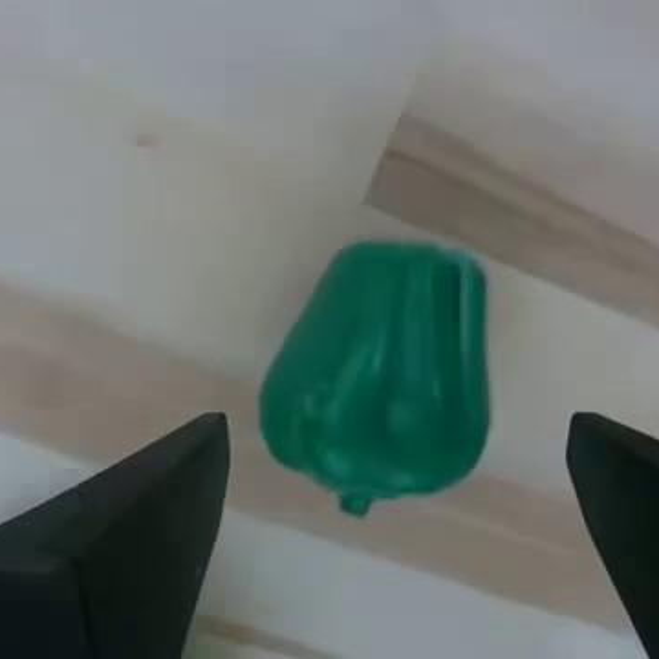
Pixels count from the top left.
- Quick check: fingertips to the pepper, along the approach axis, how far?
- about 0.5 centimetres
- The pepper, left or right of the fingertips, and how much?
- left: 0.4 centimetres
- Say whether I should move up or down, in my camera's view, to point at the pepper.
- up
